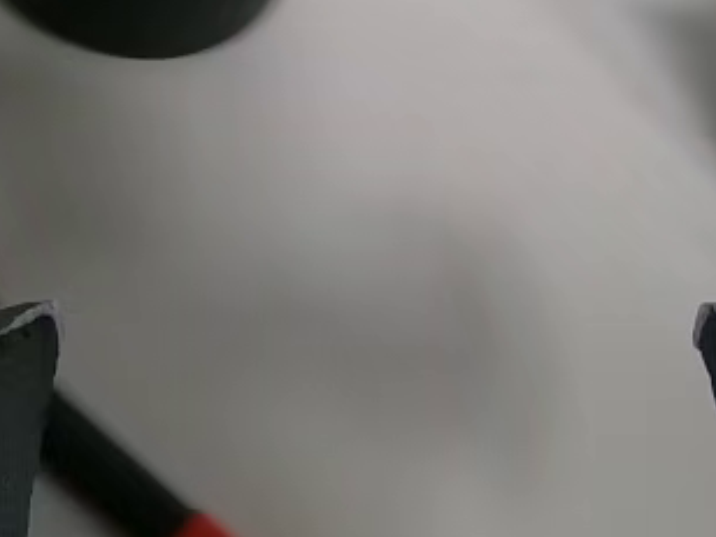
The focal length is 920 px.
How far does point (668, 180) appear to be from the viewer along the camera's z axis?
0.192 metres

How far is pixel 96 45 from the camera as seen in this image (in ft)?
0.514

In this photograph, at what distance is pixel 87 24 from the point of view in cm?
15.3

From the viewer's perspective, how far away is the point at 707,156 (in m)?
0.199

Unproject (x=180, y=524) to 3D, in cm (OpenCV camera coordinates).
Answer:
(-2.5, 3.5, 12.6)

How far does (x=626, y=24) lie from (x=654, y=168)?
1.44 inches

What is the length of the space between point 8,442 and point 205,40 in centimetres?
9.9

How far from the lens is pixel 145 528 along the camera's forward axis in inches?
4.92

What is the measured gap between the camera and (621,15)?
0.678ft

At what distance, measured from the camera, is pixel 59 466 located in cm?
12.5

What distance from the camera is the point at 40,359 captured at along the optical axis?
96mm

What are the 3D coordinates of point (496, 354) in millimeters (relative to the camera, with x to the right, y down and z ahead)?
(23, 14, 155)

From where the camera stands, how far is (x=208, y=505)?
13.2cm

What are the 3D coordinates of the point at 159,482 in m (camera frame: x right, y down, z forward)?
(-0.028, 0.030, 0.128)
